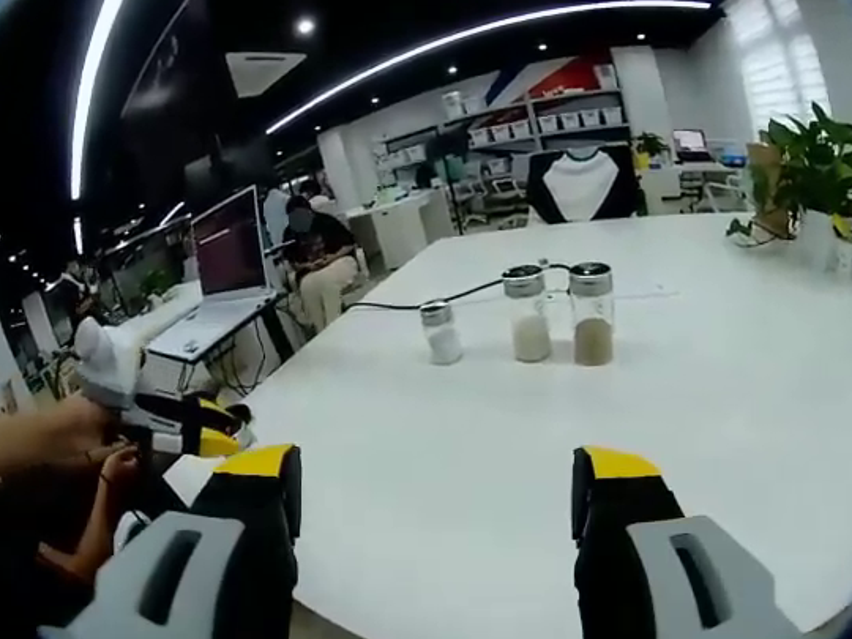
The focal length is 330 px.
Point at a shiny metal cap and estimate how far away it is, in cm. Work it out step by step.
Position in the image: (523, 280)
Edge pixels: (504, 284), (543, 279)
Span in the image = √((543 - 504)² + (284 - 279)²) = 39 px
True span ≈ 5.0 cm
Distance from the camera = focal length × true span / span in the image = 330 × 5.0 / 39 = 42.3 cm
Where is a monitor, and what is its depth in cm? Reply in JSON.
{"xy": [227, 231], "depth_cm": 67.9}
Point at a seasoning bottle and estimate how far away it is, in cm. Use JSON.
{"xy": [592, 298], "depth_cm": 36.2}
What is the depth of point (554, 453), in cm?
28.8
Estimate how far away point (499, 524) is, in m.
0.233
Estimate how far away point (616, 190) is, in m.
1.021
